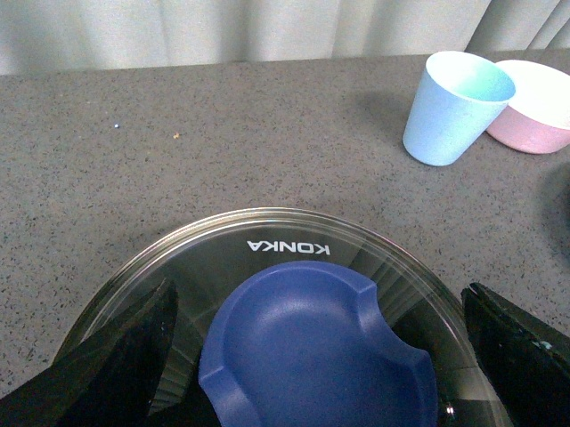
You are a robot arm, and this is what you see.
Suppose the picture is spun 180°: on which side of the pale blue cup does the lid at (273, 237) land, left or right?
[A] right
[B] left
A

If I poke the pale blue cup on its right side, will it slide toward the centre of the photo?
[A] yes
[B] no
A

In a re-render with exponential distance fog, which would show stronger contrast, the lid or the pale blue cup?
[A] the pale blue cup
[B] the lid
B

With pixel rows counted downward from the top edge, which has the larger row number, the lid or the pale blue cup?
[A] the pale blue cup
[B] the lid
B

